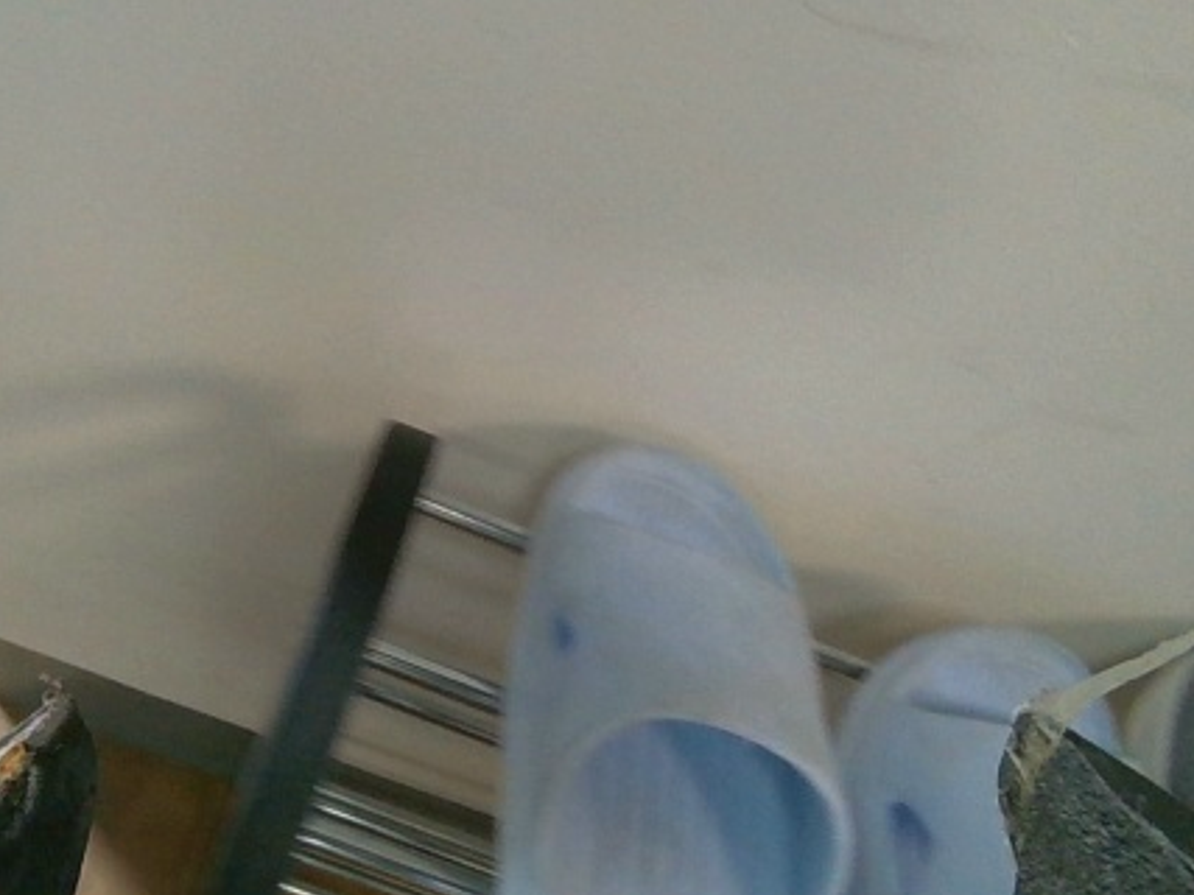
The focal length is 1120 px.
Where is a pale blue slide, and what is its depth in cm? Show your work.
Pixel: (672, 846)
Opposite edges: (505, 799), (845, 825)
Apparent span = sqrt((845 - 505)^2 + (825 - 799)^2) = 341 px
Real span: about 9.0 cm
Distance from the camera = focal length * real span / apparent span = 1120 * 9.0 / 341 = 29.6 cm
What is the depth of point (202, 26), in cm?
30.7
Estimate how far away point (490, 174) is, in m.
0.32
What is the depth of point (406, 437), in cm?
32.4
